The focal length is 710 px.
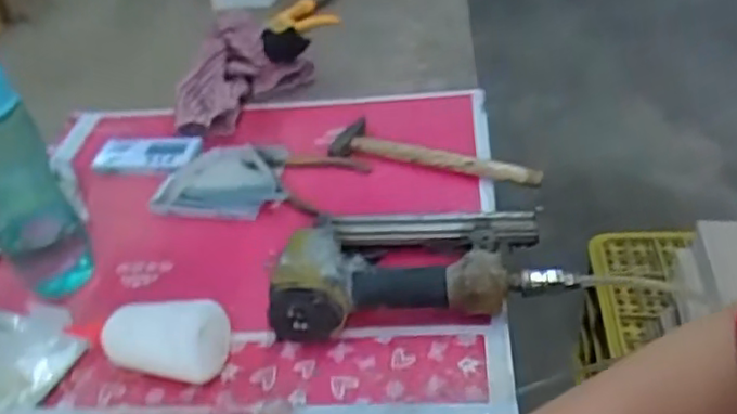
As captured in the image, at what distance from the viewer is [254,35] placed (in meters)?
0.98

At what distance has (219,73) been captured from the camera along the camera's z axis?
1.01 metres

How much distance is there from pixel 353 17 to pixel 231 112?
0.28 metres

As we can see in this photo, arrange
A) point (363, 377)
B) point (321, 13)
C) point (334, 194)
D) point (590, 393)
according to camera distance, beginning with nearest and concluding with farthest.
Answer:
1. point (590, 393)
2. point (363, 377)
3. point (334, 194)
4. point (321, 13)

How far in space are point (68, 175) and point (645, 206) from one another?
1.43m

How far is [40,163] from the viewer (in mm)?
649

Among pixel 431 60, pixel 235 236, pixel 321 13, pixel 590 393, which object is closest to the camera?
pixel 590 393

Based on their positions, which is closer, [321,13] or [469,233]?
[469,233]

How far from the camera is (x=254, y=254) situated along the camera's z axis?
705 millimetres

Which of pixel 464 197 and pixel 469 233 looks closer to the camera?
pixel 469 233

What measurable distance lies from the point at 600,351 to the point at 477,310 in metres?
0.69

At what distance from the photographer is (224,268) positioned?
2.280 feet

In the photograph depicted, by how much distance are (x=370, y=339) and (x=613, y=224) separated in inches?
52.51

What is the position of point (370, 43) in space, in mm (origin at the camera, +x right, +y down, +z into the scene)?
(2, -244, 1067)

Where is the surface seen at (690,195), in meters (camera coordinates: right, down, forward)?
(0.828, -0.029, 1.832)

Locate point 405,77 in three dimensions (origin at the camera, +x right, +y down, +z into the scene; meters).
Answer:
(0.054, -0.189, 1.040)

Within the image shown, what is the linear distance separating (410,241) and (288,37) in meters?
0.41

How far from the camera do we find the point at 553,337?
156.2 cm

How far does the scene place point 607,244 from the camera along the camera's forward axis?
1.21m

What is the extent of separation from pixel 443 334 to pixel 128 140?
1.679 feet

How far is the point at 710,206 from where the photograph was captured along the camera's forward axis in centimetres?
184.2

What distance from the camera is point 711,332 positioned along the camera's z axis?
0.37 metres

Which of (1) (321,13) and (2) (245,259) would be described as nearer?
(2) (245,259)
